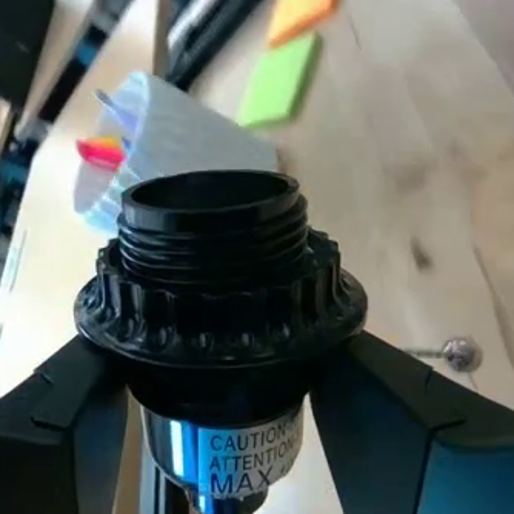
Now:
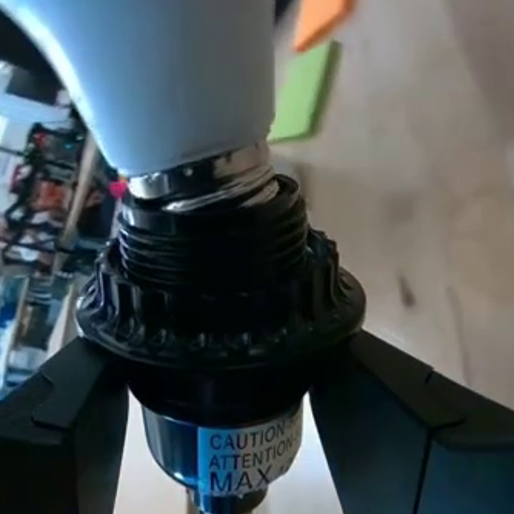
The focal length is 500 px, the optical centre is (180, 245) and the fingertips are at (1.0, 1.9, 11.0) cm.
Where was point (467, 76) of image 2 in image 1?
[483, 55]
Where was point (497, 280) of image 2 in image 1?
out of view
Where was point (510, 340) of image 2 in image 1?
out of view
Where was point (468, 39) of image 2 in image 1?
[480, 25]
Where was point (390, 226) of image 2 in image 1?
[396, 196]
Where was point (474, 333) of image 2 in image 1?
[508, 285]
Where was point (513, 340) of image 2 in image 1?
out of view
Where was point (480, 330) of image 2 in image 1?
out of view
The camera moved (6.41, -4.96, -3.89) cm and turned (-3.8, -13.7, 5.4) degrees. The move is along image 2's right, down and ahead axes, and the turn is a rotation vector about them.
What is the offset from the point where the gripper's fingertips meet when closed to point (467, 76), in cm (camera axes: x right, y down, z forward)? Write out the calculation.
Match in image 1: (483, 55)
Lens distortion: small
Corrected for the turn = (483, 55) rotated by (3.8, 13.7, -5.4) degrees = (666, -70)
Disparity in x = 666 − 467 = 199 px
Pixels from centre = 666 − 180 = 486 px
Depth = (focal length × move right − pixels from centre × move ahead) ÷ disparity = (500 × 6.41 − 486 × (-3.89)) ÷ 199 = (3205 − (-1890.54)) ÷ 199 = 5095.54 ÷ 199 = 25.6 cm
Right of the camera ≈ 14.9 cm
Down from the camera ≈ -8.8 cm
Offset = (right, down, depth) − fingertips = (14.9, -8.8, 25.6) − (1.0, 1.9, 11.0) = (13.9, -10.7, 14.6) cm
If I closed now, would that point be between the fingertips? no
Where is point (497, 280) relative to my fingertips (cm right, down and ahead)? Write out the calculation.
Match in image 1: out of view, so can't triangulate
Depth ≈ 21.1 cm
Right of the camera ≈ 13.6 cm
Down from the camera ≈ 1.5 cm
Offset = (right, down, depth) − fingertips = (13.6, 1.5, 21.1) − (1.0, 1.9, 11.0) = (12.6, -0.4, 10.1) cm
If I closed now, would that point be between the fingertips? no
